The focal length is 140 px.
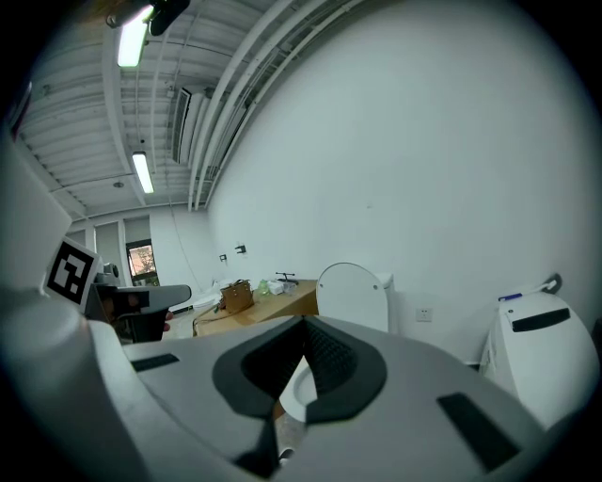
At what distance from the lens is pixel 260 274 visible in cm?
167.5

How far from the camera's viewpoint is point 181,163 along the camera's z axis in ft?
6.26

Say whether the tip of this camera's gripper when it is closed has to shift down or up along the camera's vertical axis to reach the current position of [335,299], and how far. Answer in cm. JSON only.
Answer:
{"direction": "down", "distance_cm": 22.2}

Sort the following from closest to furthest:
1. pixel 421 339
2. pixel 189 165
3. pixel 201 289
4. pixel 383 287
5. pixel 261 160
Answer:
pixel 383 287 → pixel 421 339 → pixel 261 160 → pixel 189 165 → pixel 201 289

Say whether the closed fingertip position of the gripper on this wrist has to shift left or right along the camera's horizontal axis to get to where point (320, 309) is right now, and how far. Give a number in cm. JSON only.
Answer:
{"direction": "right", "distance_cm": 10.0}

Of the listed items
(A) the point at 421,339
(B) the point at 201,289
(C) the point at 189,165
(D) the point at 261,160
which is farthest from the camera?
(B) the point at 201,289

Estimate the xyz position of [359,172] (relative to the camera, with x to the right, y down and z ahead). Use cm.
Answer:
(30.6, -38.6, 69.5)

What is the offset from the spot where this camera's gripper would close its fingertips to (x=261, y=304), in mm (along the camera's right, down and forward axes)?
(-255, 324, 720)

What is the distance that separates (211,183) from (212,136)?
4.622 feet

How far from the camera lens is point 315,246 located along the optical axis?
1000mm

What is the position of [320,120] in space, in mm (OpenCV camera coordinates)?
(114, -821, 774)

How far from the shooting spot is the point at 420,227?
0.54 m

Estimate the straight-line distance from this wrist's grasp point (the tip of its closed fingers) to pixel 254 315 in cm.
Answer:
70.6

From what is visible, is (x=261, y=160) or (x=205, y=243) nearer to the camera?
(x=261, y=160)

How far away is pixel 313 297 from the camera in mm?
858

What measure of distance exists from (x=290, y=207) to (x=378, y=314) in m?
0.93

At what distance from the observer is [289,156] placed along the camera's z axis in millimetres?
1027

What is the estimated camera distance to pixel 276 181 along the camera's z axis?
3.883ft

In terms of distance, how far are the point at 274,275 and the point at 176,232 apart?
128.93 inches

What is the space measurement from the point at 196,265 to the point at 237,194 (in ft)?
8.33

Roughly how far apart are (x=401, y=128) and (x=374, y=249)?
635 millimetres

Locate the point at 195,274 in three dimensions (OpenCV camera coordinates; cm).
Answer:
(-272.1, 77.0, 304.3)

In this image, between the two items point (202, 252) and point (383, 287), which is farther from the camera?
point (202, 252)

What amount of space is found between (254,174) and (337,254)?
123.8 centimetres

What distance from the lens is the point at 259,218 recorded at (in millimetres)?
1474

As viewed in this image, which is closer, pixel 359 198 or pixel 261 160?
pixel 359 198

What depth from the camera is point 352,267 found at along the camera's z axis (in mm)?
589
